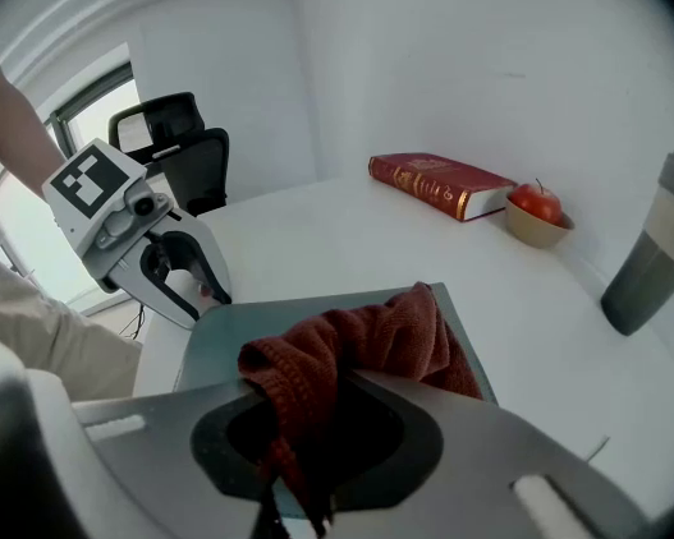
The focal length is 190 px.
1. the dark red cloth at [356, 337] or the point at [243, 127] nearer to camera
the dark red cloth at [356, 337]
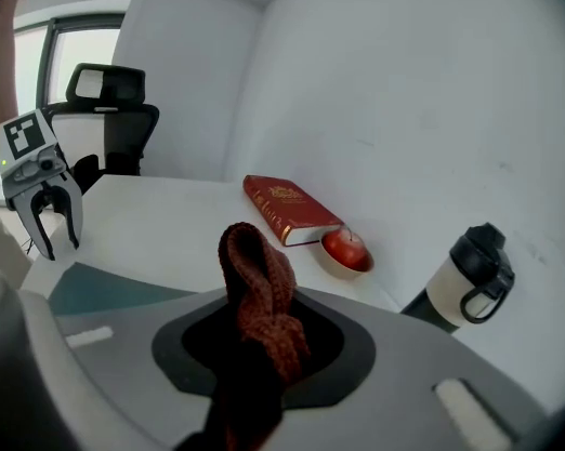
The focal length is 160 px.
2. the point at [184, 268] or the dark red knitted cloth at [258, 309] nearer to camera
the dark red knitted cloth at [258, 309]
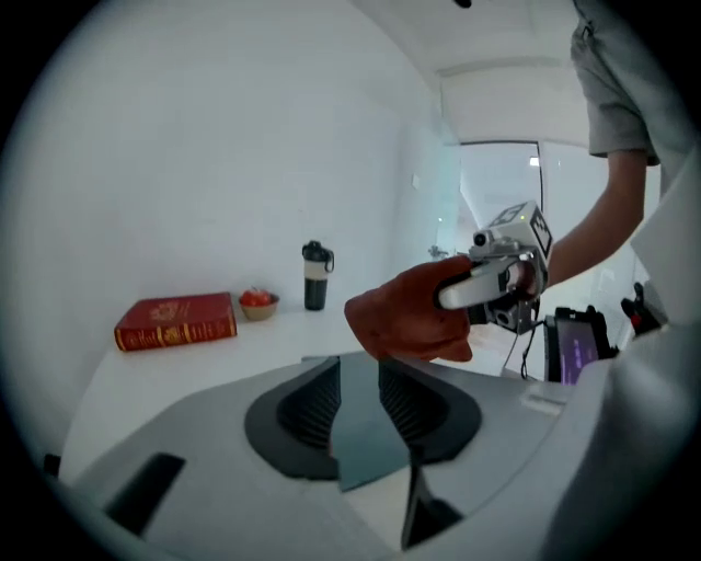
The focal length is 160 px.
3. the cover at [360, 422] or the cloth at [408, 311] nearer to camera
the cloth
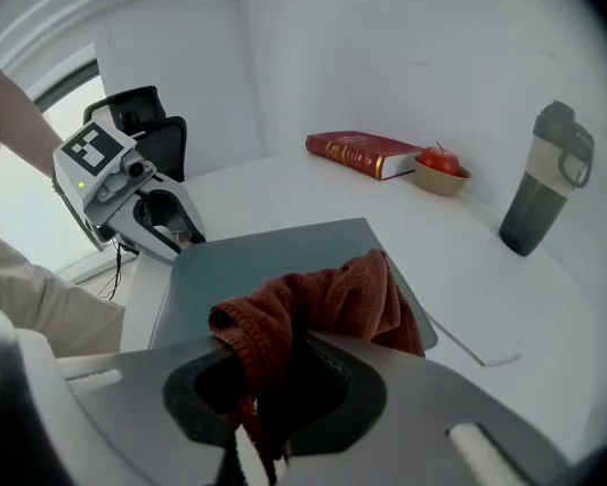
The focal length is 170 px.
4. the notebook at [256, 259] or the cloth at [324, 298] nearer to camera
the cloth
